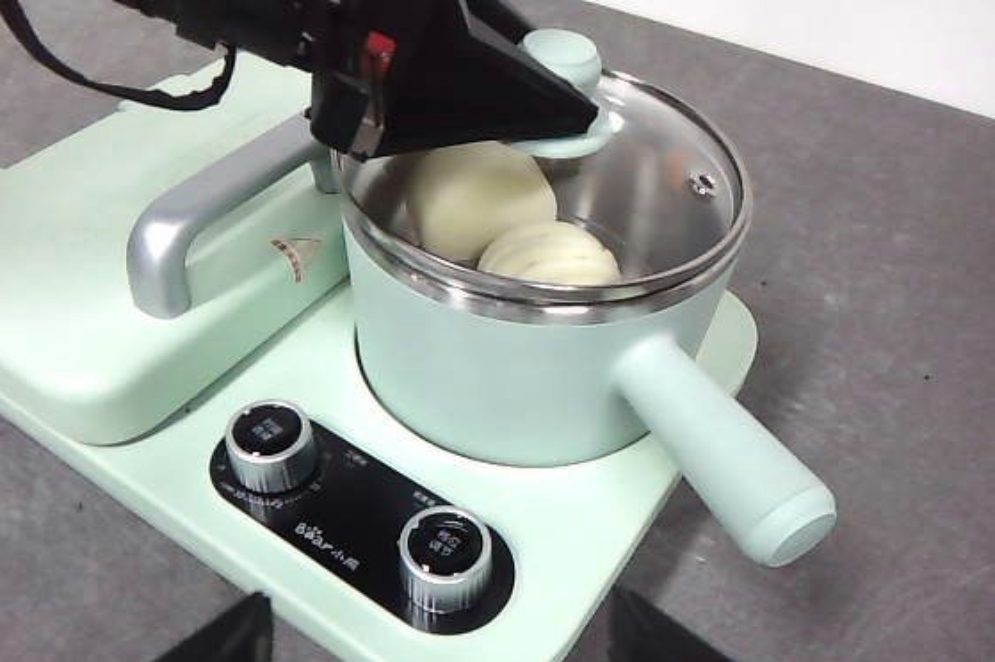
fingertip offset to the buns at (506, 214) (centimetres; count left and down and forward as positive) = (-2.8, -3.2, +24.4)
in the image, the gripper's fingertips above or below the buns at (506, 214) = below
